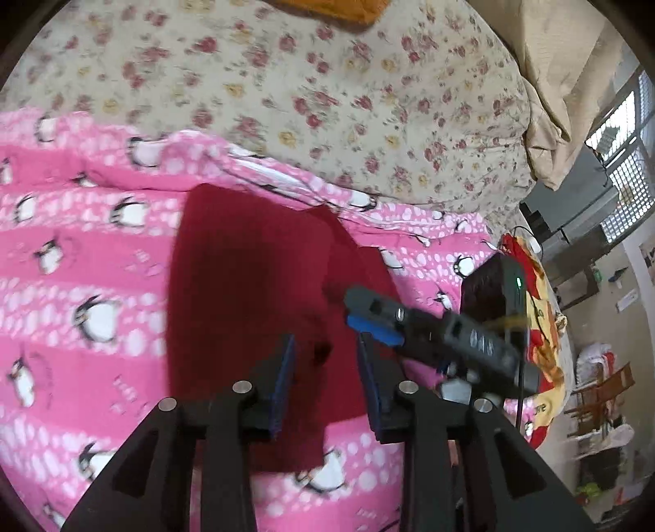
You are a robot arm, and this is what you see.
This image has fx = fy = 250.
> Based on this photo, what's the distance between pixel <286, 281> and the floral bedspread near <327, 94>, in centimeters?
approx. 27.8 cm
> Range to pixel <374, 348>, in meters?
approx. 0.107 m
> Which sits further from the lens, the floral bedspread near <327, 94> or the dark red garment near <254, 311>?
the floral bedspread
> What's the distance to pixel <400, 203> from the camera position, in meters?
approx. 0.410 m
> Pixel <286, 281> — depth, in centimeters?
approx. 24.8 cm
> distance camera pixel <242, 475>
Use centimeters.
approx. 4.3 cm
